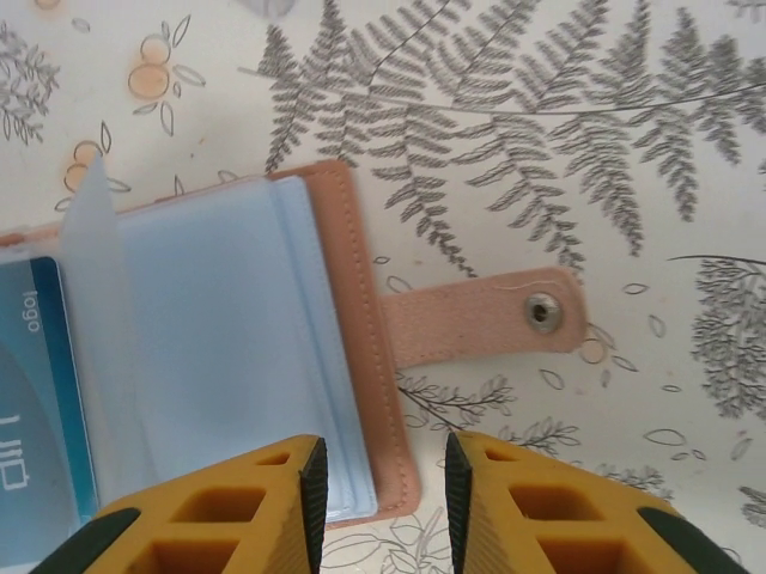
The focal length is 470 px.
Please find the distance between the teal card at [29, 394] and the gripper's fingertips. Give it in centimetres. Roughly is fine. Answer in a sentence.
Distance from the claw tips to the teal card at [29, 394] is estimated at 11 cm.
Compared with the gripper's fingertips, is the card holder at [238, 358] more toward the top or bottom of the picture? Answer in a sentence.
The card holder at [238, 358] is closer to the top edge than the gripper's fingertips.
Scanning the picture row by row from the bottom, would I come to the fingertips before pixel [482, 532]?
No.
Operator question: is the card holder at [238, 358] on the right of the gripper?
No
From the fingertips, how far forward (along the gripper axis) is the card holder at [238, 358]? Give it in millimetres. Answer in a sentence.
Counting only the direction the gripper points, the card holder at [238, 358] is ahead of the jaw tips by 48 mm.
